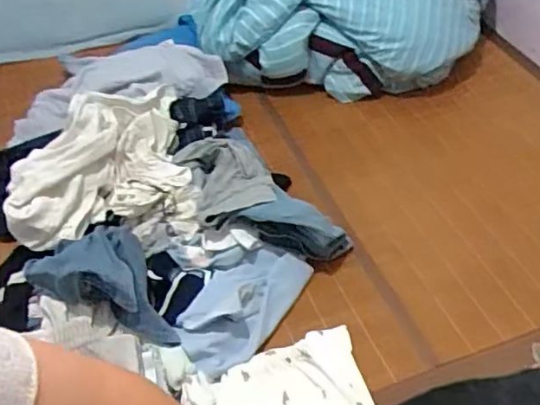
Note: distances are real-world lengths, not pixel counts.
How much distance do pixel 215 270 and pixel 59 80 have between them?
2.612ft

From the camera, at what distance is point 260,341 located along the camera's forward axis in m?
1.04

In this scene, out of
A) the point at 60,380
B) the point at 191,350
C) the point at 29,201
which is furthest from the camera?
the point at 29,201

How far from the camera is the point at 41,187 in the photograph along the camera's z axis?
1.08 metres

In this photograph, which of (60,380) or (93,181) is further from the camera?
(93,181)

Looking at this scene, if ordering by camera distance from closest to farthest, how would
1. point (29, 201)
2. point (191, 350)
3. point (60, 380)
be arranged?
point (60, 380), point (191, 350), point (29, 201)

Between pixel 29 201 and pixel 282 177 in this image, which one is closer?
pixel 29 201

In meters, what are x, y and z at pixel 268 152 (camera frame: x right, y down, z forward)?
(-0.003, -0.120, 1.433)

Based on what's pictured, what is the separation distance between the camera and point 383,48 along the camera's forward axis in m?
1.43

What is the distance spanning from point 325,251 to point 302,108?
1.693 feet

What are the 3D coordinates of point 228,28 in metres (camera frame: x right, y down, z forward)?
(-0.099, -0.418, 1.432)

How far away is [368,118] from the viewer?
148.2 centimetres

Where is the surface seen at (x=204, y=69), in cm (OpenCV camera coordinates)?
(-15.6, -31.7, 141.5)

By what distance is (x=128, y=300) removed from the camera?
0.96 m

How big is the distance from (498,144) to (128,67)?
89.5cm

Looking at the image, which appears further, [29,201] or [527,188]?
[527,188]

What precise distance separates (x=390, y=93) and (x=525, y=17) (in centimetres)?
38.6

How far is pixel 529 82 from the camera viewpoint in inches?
58.19

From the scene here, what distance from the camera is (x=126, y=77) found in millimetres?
1415

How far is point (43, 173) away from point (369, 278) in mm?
648

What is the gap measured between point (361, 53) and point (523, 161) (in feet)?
1.50

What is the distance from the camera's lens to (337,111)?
1.50 meters

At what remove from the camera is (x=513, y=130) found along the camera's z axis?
1.38 m
